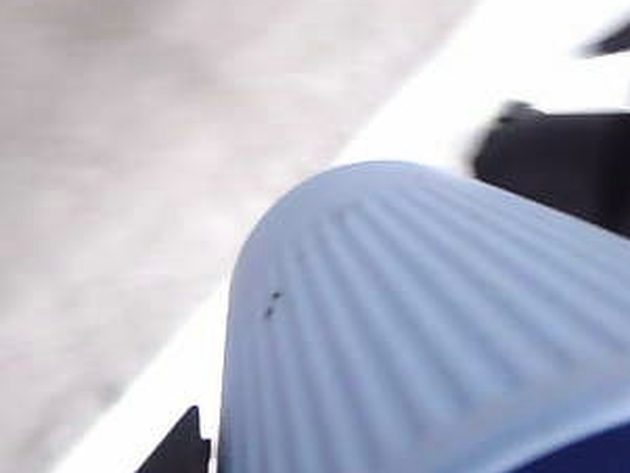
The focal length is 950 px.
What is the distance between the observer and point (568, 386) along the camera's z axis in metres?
0.069

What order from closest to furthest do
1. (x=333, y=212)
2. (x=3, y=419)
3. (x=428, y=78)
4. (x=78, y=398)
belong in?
1. (x=333, y=212)
2. (x=3, y=419)
3. (x=78, y=398)
4. (x=428, y=78)

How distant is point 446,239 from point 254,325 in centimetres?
2.5

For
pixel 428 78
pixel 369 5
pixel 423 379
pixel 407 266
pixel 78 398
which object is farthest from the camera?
pixel 428 78

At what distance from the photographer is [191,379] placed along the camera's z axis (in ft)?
1.062

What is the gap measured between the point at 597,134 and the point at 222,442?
36.2 centimetres

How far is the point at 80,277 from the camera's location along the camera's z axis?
0.922 ft

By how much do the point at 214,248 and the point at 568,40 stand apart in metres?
0.284

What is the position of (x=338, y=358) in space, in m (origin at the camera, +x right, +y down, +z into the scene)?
(0.002, 0.011, 0.089)

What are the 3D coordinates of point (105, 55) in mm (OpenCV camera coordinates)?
(-63, -55, 280)

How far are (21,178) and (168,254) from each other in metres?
0.063

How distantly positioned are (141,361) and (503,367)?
0.242m

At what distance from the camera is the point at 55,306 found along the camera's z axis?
27.5 centimetres

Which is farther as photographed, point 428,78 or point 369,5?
point 428,78

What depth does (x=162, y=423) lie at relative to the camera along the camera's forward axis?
314 millimetres

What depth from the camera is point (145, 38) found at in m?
0.292

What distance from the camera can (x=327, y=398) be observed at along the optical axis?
0.084 m

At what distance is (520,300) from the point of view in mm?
85

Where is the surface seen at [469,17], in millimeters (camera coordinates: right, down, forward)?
(71, -101, 444)

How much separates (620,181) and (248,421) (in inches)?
13.60

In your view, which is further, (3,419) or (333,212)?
(3,419)

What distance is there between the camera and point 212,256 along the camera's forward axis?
1.066 ft

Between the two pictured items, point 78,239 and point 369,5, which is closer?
point 78,239
